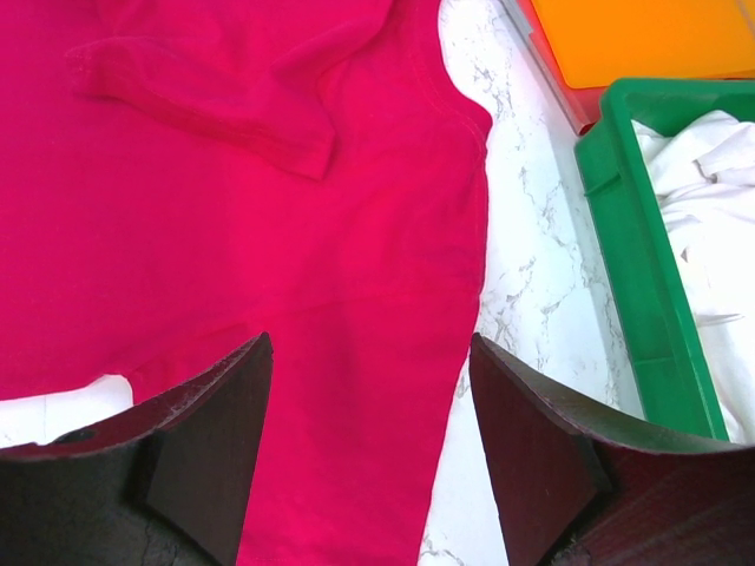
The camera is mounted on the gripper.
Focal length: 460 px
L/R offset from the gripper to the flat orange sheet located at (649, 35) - 23.5 centimeters to the right
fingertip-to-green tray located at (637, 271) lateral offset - 17.6 centimeters to the right
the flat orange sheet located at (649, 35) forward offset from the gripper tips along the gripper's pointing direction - 32.5 centimeters
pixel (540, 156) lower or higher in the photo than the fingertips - higher
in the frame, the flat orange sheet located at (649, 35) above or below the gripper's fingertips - above
